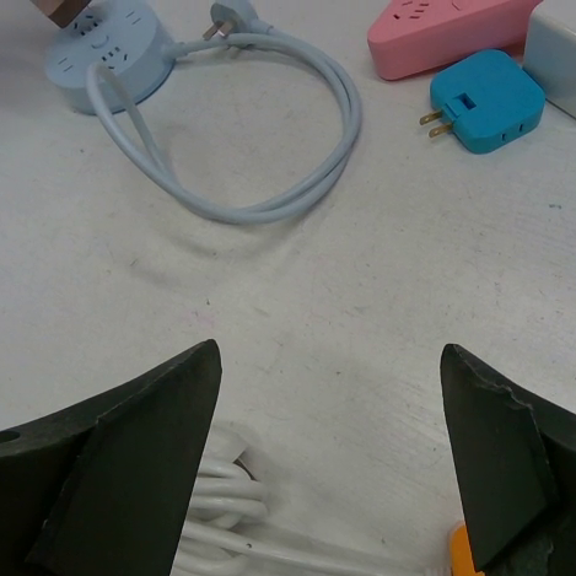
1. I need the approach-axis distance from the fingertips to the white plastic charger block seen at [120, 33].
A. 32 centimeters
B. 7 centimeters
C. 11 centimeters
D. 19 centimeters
A
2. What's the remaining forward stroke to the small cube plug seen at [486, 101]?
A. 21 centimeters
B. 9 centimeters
A
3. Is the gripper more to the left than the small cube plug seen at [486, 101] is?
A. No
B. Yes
B
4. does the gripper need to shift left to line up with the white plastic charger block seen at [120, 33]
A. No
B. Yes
B
